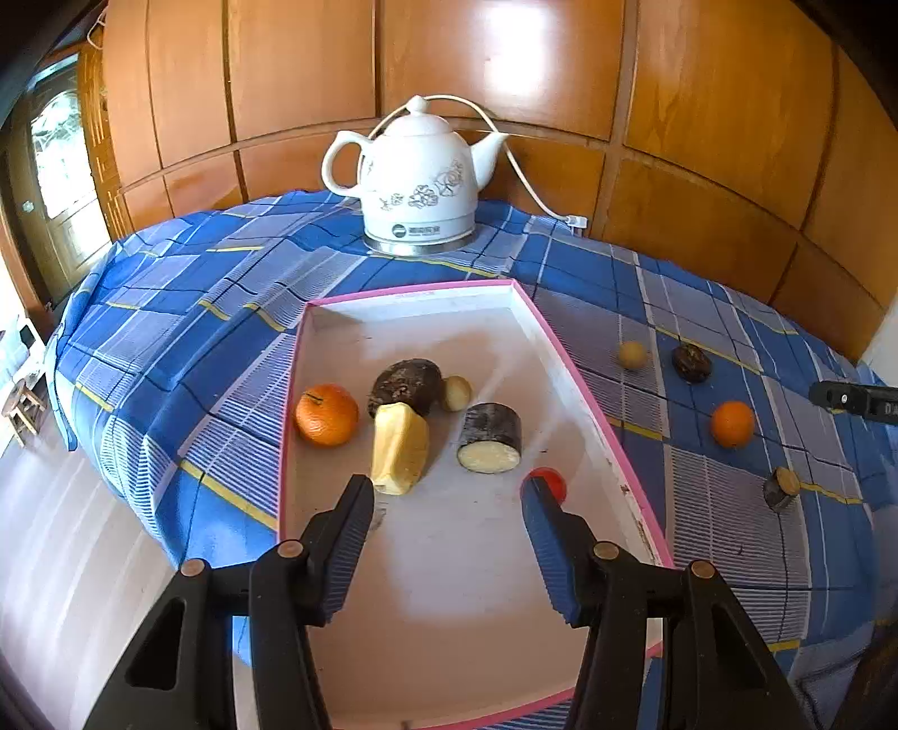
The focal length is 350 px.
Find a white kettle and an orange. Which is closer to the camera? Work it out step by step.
White kettle: pixel (419, 183), depth ~ 33.4 cm
Orange: pixel (325, 414), depth ~ 19.1 cm
Compare the depths: 19.1 < 33.4
Answer: orange
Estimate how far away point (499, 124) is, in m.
0.415
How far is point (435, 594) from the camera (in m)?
0.155
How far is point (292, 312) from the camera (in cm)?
31.9
